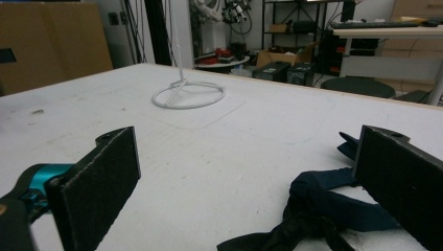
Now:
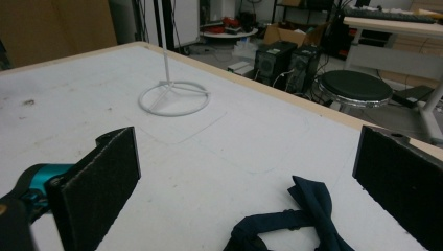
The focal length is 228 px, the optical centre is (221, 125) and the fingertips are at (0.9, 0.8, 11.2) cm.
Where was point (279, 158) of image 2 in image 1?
[314, 129]
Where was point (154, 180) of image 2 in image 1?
[184, 159]
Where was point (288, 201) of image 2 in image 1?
[339, 162]
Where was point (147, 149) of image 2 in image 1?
[170, 135]
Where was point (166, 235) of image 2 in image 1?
[211, 206]
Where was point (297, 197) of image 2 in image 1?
[349, 153]
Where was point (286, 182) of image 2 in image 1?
[330, 147]
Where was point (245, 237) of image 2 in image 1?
[308, 188]
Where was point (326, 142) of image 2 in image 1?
[358, 112]
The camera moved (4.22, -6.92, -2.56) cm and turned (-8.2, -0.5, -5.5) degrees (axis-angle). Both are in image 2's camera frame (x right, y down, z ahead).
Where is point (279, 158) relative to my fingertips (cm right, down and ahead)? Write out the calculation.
In image 1: (314, 129)
Lens distortion: small
Corrected for the turn = (314, 129) rotated by (8.2, 0.5, 5.5) degrees = (318, 105)
Disparity in y = 105 - 158 = -53 px
Pixels from centre = 105 - 125 = -20 px
Depth = (focal length * move down - pixels from centre * move ahead) / disparity = (228 * (-6.92) - (-20) * (-2.56)) / (-53) = (-1577.76 - 51.2) / (-53) = -1628.96 / (-53) = 30.7 cm
Right of the camera = (x - centre x) * depth / focal length = (279 - 221) * 30.7 / 228 = 7.8 cm
Down from the camera = (y - centre y) * depth / focal length = (158 - 125) * 30.7 / 228 = 4.4 cm
Offset = (right, down, depth) - fingertips = (7.8, 4.4, 30.7) - (0.9, 0.8, 11.2) = (6.9, 3.6, 19.5) cm
If I closed now, would that point be between the fingertips? no
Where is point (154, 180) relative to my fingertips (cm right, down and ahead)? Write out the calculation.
In image 1: (184, 159)
Lens distortion: small
Corrected for the turn = (184, 159) rotated by (8.2, 0.5, 5.5) degrees = (185, 123)
Disparity in y = 123 - 180 = -57 px
Pixels from centre = 123 - 125 = -2 px
Depth = (focal length * move down - pixels from centre * move ahead) / disparity = (228 * (-6.92) - (-2) * (-2.56)) / (-57) = (-1577.76 - 5.12) / (-57) = -1582.88 / (-57) = 27.8 cm
Right of the camera = (x - centre x) * depth / focal length = (154 - 221) * 27.8 / 228 = -8.2 cm
Down from the camera = (y - centre y) * depth / focal length = (180 - 125) * 27.8 / 228 = 6.7 cm
Offset = (right, down, depth) - fingertips = (-8.2, 6.7, 27.8) - (0.9, 0.8, 11.2) = (-9.1, 5.9, 16.6) cm
If I closed now, would that point be between the fingertips? no
